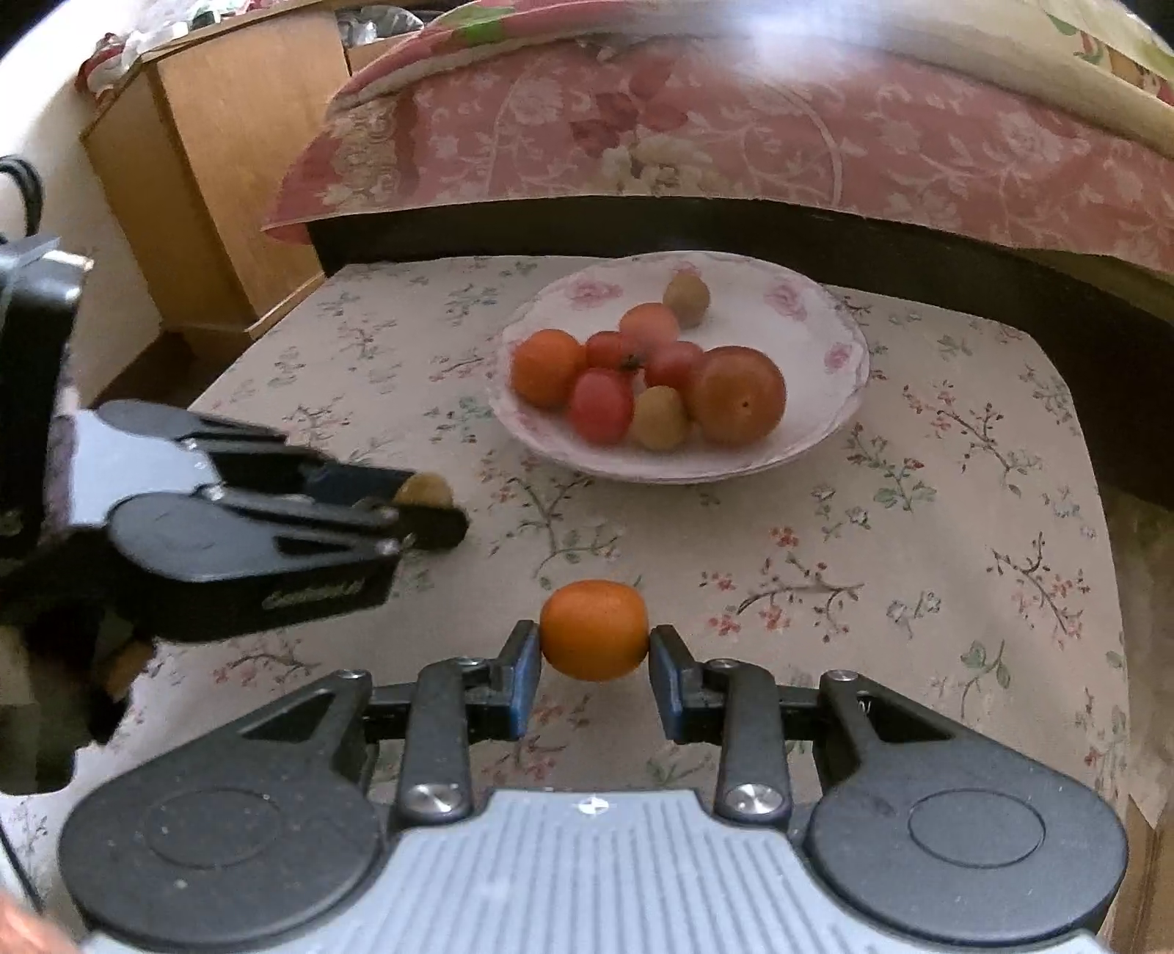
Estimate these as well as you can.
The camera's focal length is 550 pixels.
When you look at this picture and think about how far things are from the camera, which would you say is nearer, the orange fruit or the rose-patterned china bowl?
The orange fruit

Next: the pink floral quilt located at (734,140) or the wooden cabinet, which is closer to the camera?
The pink floral quilt

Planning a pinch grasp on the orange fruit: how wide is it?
29 mm

